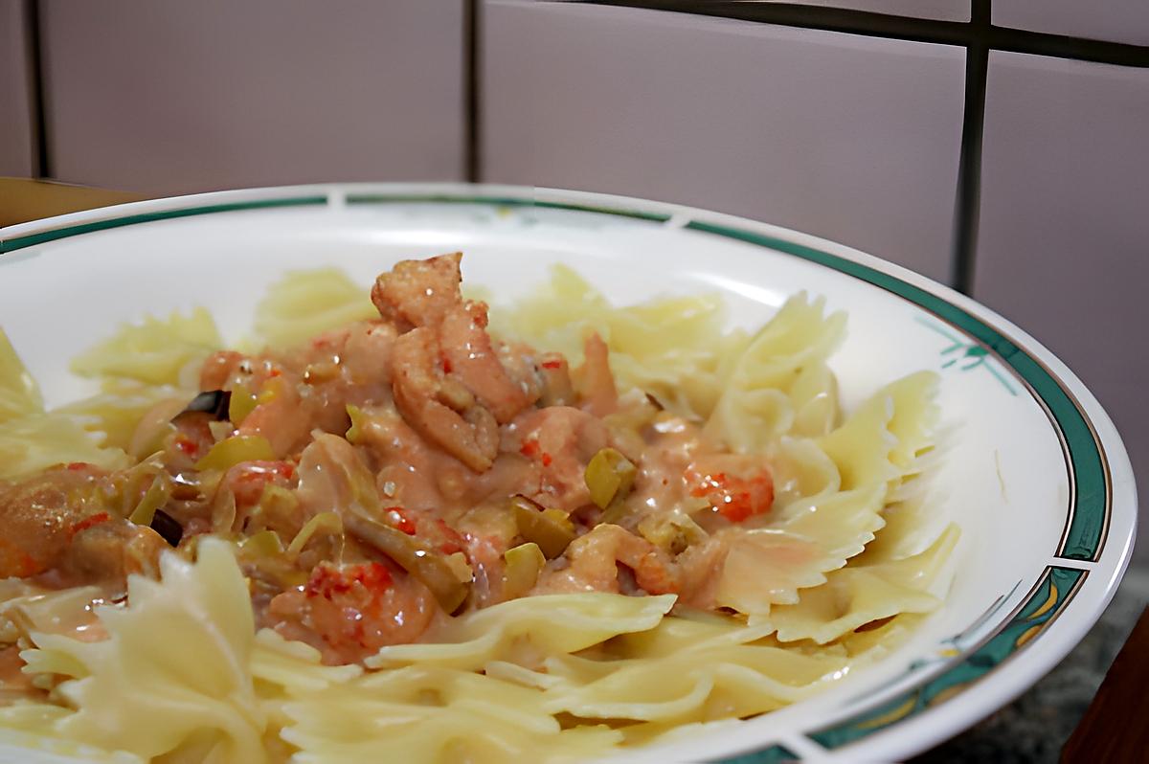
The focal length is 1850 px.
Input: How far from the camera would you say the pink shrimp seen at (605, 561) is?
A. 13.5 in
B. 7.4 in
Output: A. 13.5 in
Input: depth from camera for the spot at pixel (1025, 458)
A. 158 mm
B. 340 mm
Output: B. 340 mm
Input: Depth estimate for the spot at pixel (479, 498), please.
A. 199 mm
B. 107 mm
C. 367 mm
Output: C. 367 mm
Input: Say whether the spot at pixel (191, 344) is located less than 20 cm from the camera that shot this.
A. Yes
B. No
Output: B. No
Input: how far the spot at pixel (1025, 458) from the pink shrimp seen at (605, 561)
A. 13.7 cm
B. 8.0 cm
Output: B. 8.0 cm
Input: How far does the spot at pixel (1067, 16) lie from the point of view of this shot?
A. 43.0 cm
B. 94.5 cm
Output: A. 43.0 cm
